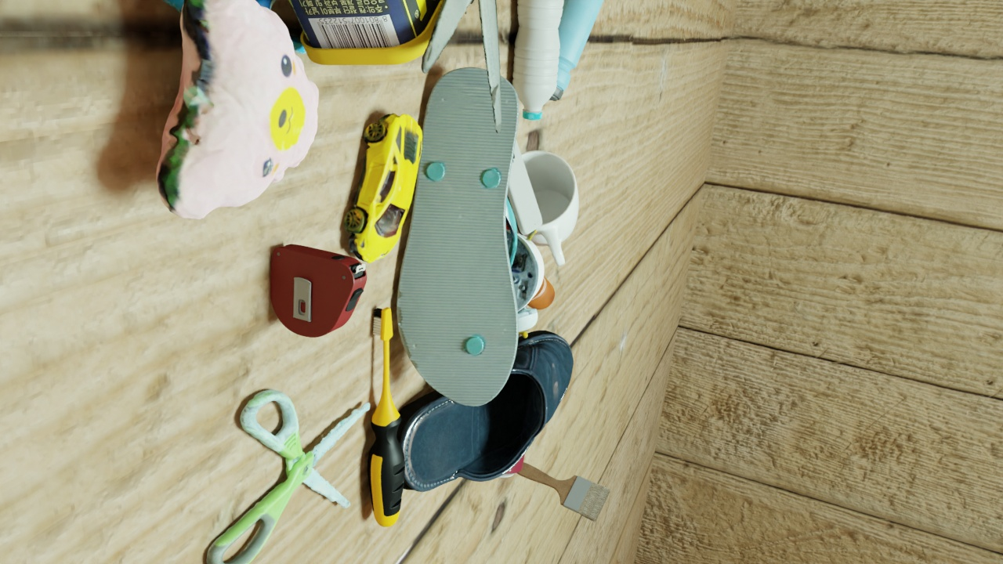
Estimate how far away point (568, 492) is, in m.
0.922
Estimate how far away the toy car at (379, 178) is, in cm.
50.3
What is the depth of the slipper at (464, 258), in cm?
58.6
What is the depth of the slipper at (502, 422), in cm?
69.6
